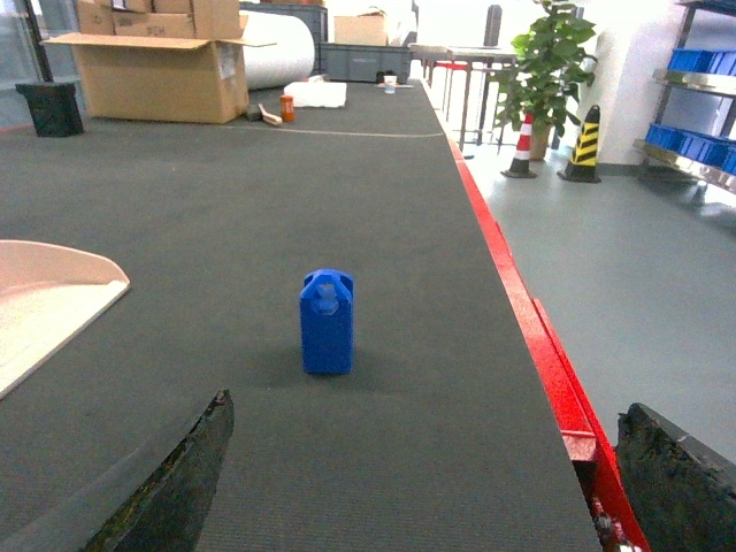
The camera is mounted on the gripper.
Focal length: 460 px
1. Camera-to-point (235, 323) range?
19.7 inches
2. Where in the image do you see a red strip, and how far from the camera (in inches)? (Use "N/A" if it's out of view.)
(541, 334), 19.5 inches
